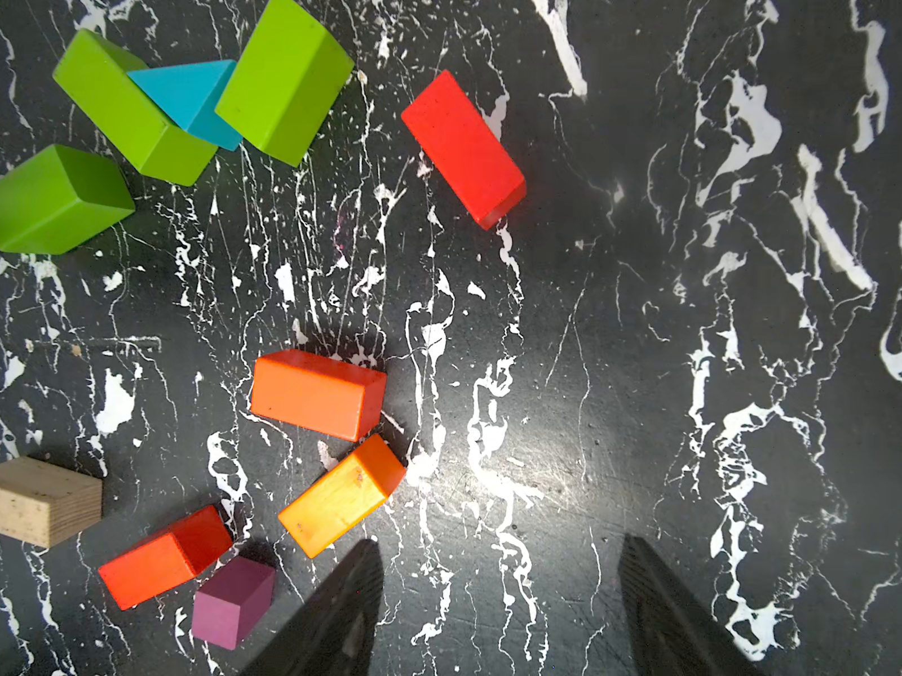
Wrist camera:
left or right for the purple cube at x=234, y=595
left
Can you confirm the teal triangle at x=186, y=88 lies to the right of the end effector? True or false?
false
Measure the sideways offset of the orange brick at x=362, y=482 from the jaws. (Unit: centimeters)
left 7.7 centimeters
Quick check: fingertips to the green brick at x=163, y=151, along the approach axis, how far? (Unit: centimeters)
approx. 14.7 centimeters
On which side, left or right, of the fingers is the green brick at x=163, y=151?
left
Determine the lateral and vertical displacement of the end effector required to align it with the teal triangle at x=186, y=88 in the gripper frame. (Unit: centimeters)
left 15.6 centimeters / up 10.8 centimeters
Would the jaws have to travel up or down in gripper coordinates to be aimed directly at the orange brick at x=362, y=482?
down
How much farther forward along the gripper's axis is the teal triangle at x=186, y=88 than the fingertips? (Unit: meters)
approx. 0.149 meters
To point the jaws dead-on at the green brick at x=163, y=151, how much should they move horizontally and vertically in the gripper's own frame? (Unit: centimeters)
left 17.5 centimeters / up 8.3 centimeters
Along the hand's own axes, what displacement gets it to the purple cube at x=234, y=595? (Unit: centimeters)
left 16.2 centimeters / down 13.8 centimeters / forward 7.4 centimeters
